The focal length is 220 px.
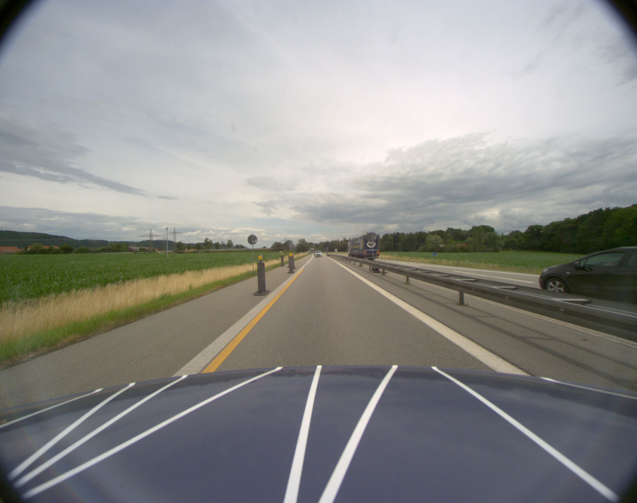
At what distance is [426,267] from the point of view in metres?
21.1

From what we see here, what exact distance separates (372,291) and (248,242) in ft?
36.0

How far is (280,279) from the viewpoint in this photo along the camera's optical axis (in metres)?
13.8

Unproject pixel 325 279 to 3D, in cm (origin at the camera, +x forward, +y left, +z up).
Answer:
(1291, -31, -150)

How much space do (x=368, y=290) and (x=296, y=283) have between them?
13.5ft

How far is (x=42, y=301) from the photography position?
11.8 metres

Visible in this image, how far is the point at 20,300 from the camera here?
13132mm

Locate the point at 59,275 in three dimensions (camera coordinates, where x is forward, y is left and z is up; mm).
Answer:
(24910, 28946, -2447)

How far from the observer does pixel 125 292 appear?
549 inches

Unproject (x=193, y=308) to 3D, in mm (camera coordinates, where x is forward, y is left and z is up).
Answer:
(7017, 3963, -1713)

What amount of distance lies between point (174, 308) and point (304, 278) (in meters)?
7.64

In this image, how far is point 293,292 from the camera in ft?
30.4

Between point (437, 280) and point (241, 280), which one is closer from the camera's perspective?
point (437, 280)

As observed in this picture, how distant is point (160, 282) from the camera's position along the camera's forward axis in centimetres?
1894

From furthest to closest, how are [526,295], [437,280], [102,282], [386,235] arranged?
[386,235] → [102,282] → [526,295] → [437,280]

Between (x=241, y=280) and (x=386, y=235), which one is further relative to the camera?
(x=386, y=235)

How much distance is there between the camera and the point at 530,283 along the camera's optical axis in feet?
36.0

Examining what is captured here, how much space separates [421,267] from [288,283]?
15.5 metres

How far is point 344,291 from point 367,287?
4.30 ft

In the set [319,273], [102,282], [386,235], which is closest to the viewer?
[319,273]

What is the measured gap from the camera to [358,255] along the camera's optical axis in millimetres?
39782

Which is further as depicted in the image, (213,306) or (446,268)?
(446,268)

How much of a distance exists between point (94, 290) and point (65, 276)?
46.2ft
